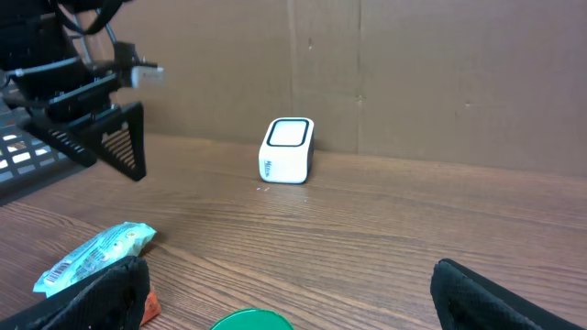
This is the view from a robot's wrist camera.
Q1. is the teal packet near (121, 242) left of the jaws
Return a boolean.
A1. True

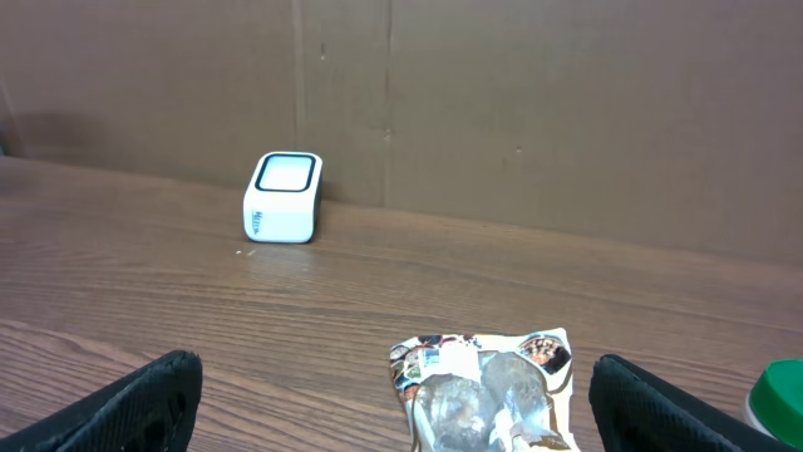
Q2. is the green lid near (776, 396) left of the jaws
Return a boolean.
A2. False

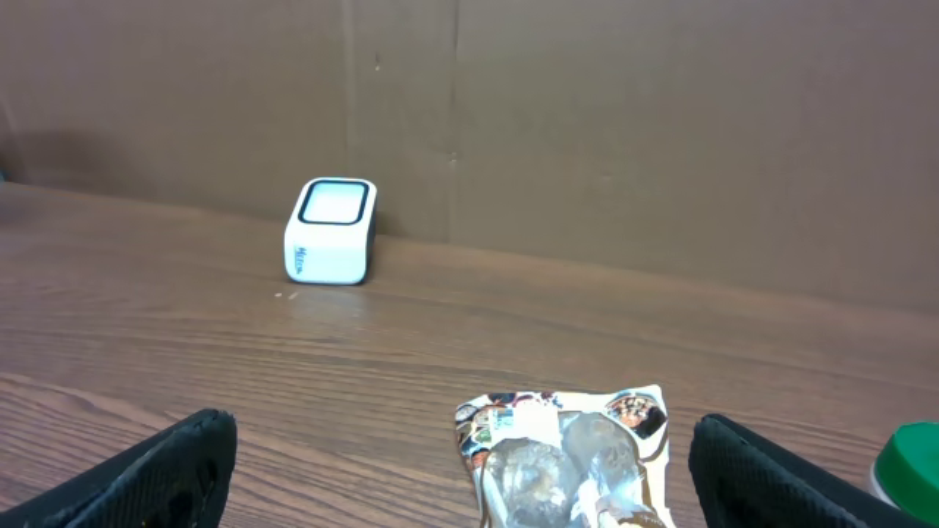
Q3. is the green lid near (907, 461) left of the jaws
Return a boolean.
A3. False

